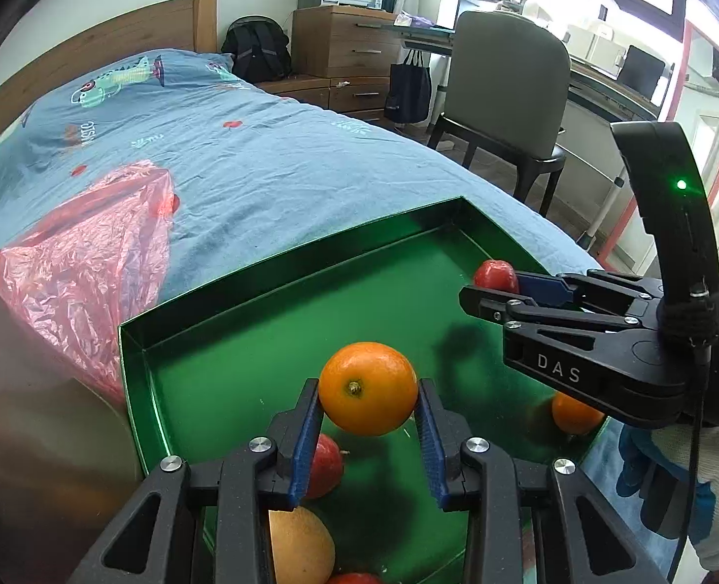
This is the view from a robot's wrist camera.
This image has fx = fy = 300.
Query: Any idea how far the surface at 525,154 is from the surface at 451,358?
Result: 0.874 metres.
Query: Tell me the distance between the camera and the surface at 519,400.
Result: 0.173 metres.
Query: Which one's further back, the surface at 525,154 or the surface at 612,349?
Result: The surface at 525,154.
Query: The surface at 496,310 vs the surface at 425,138: is the first one nearer the camera?
Result: Yes.
Query: Give the depth of the surface at 598,197 relative to the camera.
Result: 1.060 metres.
